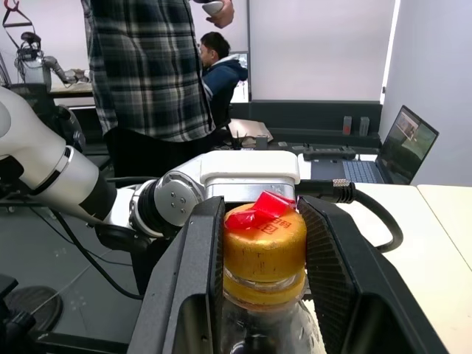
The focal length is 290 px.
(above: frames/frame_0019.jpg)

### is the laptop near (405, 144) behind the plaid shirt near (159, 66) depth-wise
Yes.

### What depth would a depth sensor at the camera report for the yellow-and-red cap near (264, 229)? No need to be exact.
3 inches.

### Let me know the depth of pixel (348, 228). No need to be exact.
3 inches.

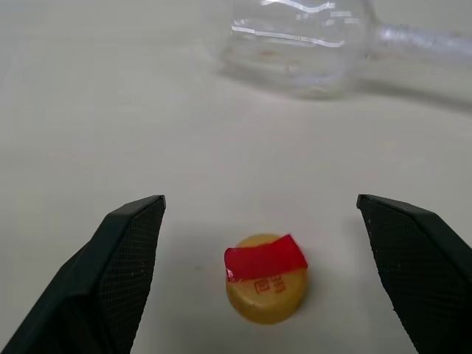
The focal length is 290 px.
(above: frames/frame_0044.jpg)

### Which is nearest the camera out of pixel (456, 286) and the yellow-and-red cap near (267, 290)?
Pixel (456, 286).

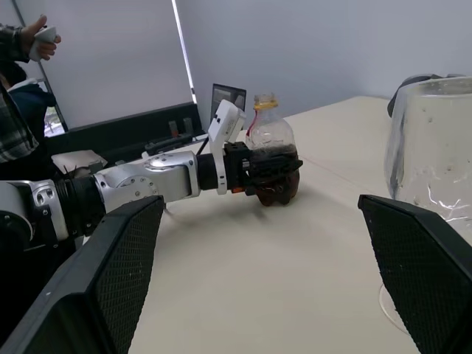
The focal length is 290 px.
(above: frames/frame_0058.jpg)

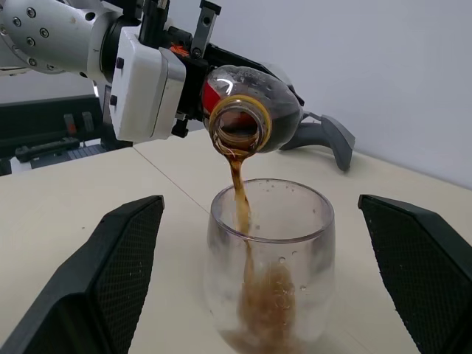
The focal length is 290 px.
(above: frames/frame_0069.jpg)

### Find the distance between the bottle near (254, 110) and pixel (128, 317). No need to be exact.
4 inches.

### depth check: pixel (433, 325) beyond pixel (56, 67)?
No.

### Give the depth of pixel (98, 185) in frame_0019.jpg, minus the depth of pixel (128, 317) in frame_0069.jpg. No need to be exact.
10 inches.

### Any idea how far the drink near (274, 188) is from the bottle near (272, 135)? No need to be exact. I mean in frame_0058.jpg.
3 inches.

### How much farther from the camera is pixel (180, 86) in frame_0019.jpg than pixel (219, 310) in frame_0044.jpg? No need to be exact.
27 inches.

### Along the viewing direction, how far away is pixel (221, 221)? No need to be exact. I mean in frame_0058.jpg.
16 inches.

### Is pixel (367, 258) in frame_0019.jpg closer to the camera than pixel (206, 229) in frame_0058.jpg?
Yes.

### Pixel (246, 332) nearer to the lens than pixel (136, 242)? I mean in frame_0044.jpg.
No.

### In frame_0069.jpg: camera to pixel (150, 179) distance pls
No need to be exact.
22 inches.

